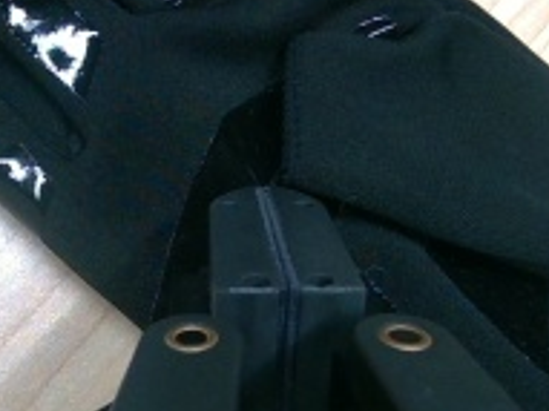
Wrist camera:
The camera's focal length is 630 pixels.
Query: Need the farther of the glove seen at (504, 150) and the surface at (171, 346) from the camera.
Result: the glove seen at (504, 150)
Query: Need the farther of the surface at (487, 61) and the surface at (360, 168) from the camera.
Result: the surface at (487, 61)
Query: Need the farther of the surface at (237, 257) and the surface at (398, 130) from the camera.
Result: the surface at (398, 130)
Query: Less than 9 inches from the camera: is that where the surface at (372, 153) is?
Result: yes
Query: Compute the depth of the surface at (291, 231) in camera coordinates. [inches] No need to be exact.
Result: around 4 inches
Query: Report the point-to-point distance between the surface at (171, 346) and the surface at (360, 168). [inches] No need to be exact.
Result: around 2 inches
